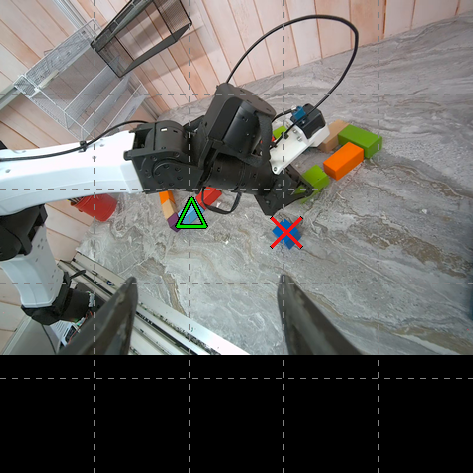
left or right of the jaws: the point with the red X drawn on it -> right
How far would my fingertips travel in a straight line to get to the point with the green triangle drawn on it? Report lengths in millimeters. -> 389
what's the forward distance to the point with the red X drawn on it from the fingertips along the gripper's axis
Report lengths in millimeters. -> 196
